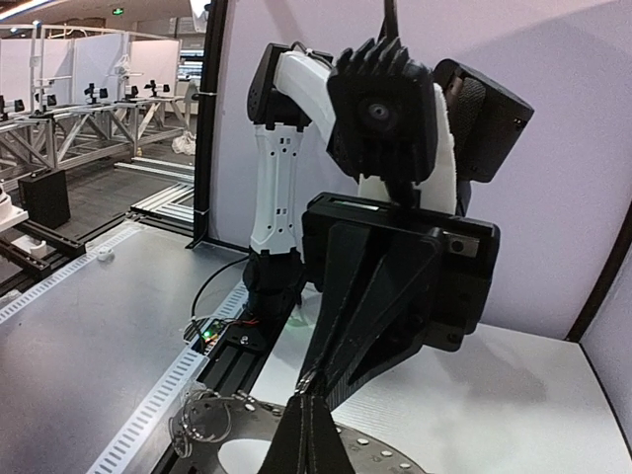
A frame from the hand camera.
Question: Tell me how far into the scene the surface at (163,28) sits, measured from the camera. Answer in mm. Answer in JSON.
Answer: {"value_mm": 3894}

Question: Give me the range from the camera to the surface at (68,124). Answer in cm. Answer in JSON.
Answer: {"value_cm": 304.2}

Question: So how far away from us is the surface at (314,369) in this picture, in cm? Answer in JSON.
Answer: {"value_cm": 11.8}

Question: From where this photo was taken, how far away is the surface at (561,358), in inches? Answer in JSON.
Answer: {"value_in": 23.0}

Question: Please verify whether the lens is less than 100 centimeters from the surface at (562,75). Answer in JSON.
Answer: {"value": true}

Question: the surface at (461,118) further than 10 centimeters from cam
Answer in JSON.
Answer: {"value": true}

